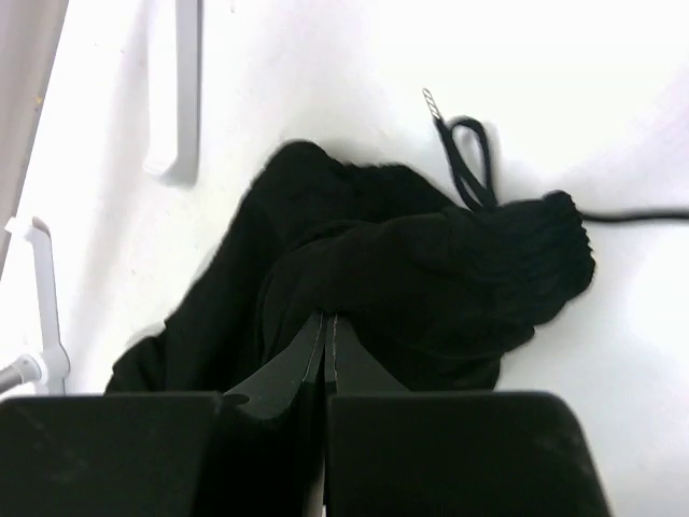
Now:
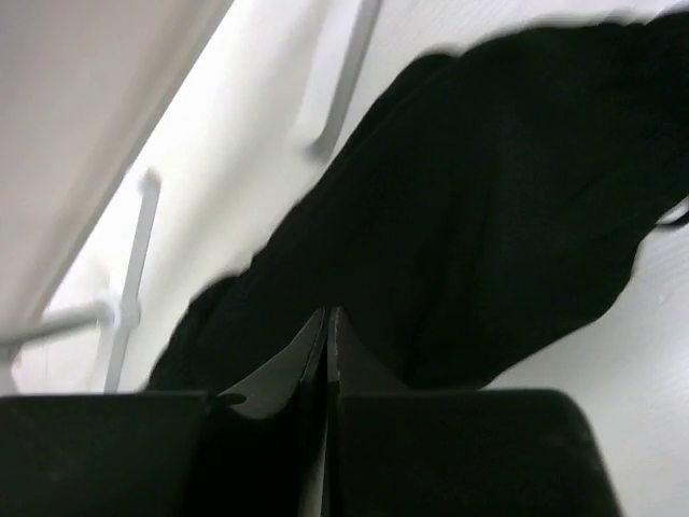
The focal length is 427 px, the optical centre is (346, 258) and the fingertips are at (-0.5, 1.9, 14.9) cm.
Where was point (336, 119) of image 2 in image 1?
[186, 147]
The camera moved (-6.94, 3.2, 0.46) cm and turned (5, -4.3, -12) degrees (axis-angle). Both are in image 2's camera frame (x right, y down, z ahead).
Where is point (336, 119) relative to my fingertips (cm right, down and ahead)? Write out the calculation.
Same point in image 1: (186, 147)
Lens distortion: small
Without the rotation = (186, 147) rotated by (-5, 4.3, 12) degrees = (246, 162)
Shift in x = 246 - 336 = -90 px
Pixels from centre = 246 - 346 = -100 px
Depth = (focal length · move right - pixels from centre · move ahead) / shift = (427 · (-6.94) - (-100) · 0.46) / (-90) = (-2963.38 - (-46)) / (-90) = -2917.38 / (-90) = 32.4 cm
Right of the camera = (x - centre x) · depth / focal length = (336 - 346) · 32.4 / 427 = -0.8 cm
Down from the camera = (y - centre y) · depth / focal length = (119 - 258) · 32.4 / 427 = -10.5 cm
From the fingertips = (right, down, depth) - fingertips = (-0.8, -10.5, 32.4) - (-0.5, 1.9, 14.9) = (-0.3, -12.4, 17.5) cm
Would the fingertips close on that exact spot? no
